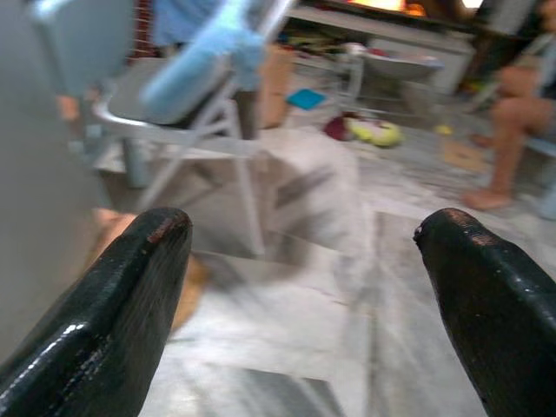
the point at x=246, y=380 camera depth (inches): 32
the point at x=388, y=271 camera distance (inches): 42
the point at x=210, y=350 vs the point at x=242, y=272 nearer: point at x=210, y=350
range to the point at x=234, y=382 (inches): 31
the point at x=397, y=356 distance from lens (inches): 35
